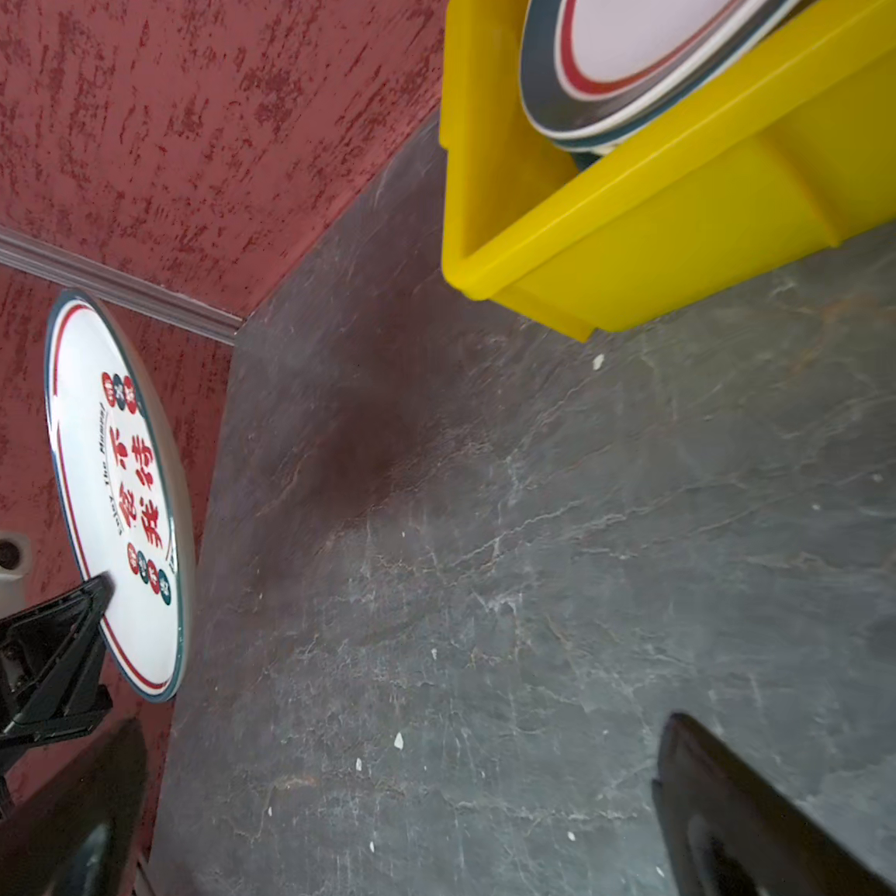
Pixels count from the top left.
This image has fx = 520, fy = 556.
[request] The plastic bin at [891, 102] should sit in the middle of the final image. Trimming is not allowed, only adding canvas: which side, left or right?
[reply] Right
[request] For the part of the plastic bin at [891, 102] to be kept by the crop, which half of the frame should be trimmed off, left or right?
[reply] Left
